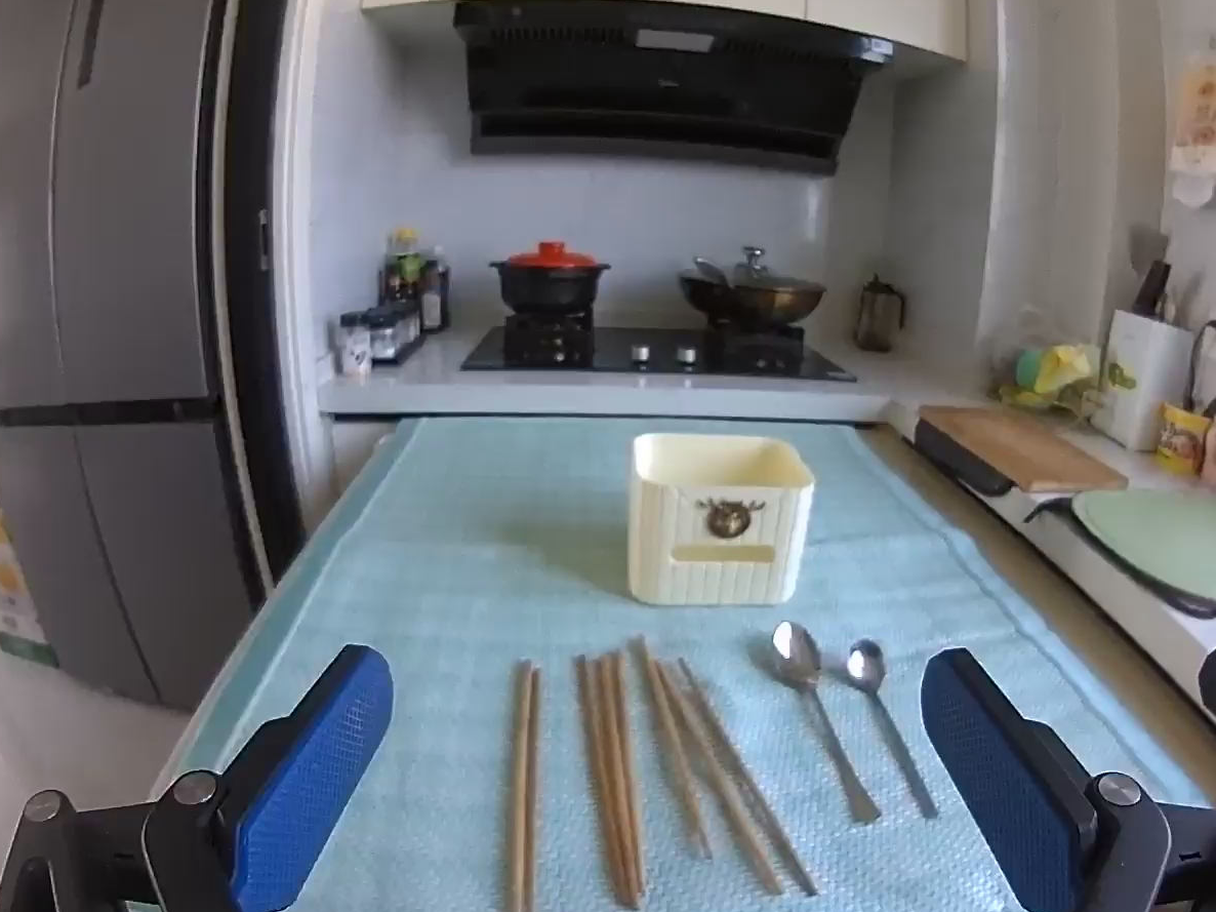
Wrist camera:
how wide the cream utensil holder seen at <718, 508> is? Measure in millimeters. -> Probably around 160 mm.
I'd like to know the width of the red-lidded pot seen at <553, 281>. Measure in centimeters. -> Looks like 20.2 cm.
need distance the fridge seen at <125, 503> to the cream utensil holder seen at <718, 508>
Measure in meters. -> Looks like 1.203 m.
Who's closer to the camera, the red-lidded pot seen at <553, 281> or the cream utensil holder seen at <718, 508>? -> The cream utensil holder.
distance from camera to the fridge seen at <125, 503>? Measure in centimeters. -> Depth: 95.9 cm.
